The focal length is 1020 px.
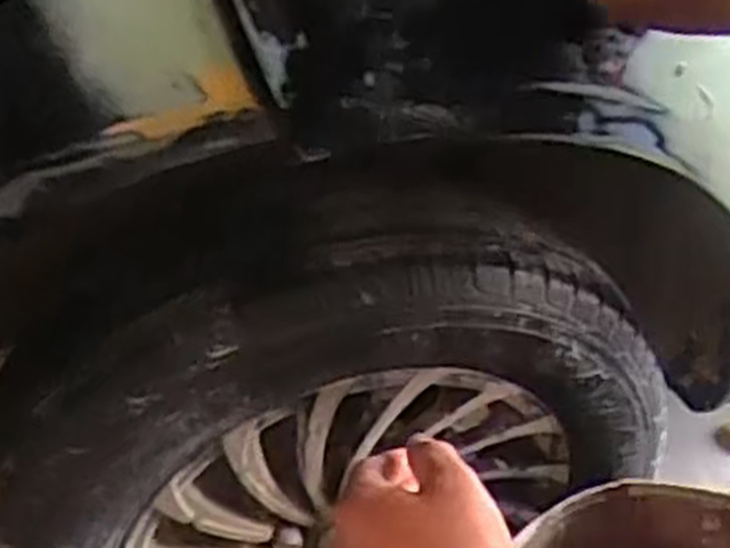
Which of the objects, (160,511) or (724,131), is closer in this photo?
(724,131)

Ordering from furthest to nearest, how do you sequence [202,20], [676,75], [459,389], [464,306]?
1. [459,389]
2. [464,306]
3. [676,75]
4. [202,20]

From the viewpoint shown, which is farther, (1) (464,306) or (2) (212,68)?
(1) (464,306)

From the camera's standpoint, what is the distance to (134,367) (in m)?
0.558

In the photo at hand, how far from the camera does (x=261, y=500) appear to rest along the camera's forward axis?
0.668m

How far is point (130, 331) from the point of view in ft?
1.834

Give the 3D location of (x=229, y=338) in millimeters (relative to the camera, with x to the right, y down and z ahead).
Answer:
(-73, 35, 554)

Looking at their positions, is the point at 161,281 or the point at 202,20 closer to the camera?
the point at 202,20

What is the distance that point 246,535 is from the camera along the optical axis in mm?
684

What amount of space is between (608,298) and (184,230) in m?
0.271

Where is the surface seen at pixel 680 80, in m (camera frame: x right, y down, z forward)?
(0.151, -0.093, 0.477)

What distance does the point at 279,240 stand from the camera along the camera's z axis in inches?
22.48

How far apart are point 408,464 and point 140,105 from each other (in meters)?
0.261

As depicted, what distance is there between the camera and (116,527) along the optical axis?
0.609 meters

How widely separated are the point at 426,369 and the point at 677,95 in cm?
23.0

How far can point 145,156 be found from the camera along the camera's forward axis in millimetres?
432

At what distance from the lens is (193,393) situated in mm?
559

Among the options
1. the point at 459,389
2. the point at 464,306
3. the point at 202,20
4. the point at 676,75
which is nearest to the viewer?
the point at 202,20

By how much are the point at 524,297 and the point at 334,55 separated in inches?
9.36

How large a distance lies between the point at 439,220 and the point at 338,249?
6.8 centimetres

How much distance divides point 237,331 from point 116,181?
13.8 centimetres

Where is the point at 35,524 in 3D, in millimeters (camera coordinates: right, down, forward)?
(-186, 142, 589)

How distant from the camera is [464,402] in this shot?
65.8 cm
